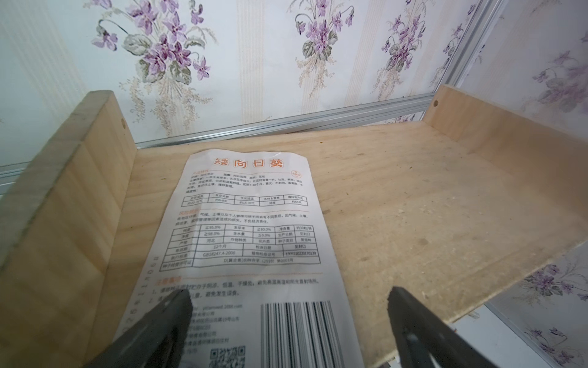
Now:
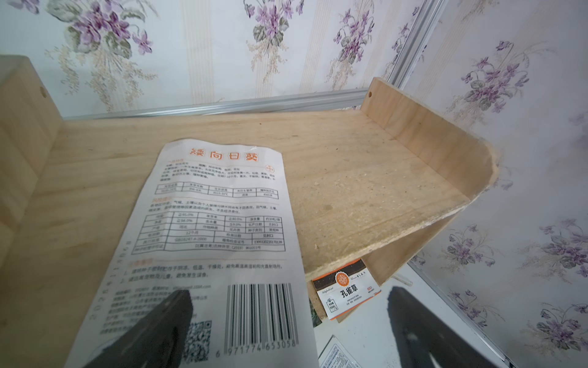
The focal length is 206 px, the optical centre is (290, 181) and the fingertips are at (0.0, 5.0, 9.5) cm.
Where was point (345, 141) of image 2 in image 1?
[417, 157]
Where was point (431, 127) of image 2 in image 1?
[530, 137]
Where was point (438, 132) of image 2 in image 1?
[541, 143]
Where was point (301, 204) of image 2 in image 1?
[390, 238]
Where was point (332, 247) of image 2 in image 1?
[445, 296]
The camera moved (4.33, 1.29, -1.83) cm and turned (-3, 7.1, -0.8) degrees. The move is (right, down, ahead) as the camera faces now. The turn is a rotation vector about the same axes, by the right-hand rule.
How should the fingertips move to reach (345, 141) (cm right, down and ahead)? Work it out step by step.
Match in image 1: (417, 157)
Lens distortion: small
Corrected for the turn = (417, 157) rotated by (3, -7.1, 0.8) degrees = (385, 149)
Parallax in x = 385 - 345 = 40 px
Pixels from centre = 385 - 290 = 95 px
Depth = (focal length × move right - pixels from centre × move ahead) / parallax = (206 × 4.33 - 95 × (-1.83)) / 40 = (891.98 - (-173.85)) / 40 = 1065.83 / 40 = 26.6 cm
Right of the camera ≈ 7.0 cm
Down from the camera ≈ -4.9 cm
From the fingertips = (right, down, depth) - fingertips = (7.0, -4.9, 26.6) - (0.0, 5.0, 9.5) = (7.0, -9.9, 17.1) cm
Between the fingers? no
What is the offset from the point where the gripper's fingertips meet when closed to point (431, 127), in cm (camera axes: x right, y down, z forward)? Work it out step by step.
Match in image 1: (530, 137)
Lens distortion: small
Corrected for the turn = (530, 137) rotated by (3, -7.1, 0.8) degrees = (480, 134)
Parallax in x = 480 - 431 = 49 px
Pixels from centre = 480 - 290 = 190 px
Depth = (focal length × move right - pixels from centre × move ahead) / parallax = (206 × 4.33 - 190 × (-1.83)) / 49 = (891.98 - (-347.7)) / 49 = 1239.68 / 49 = 25.3 cm
Right of the camera ≈ 17.4 cm
Down from the camera ≈ -6.2 cm
From the fingertips = (right, down, depth) - fingertips = (17.4, -6.2, 25.3) - (0.0, 5.0, 9.5) = (17.4, -11.2, 15.8) cm
Between the fingers? no
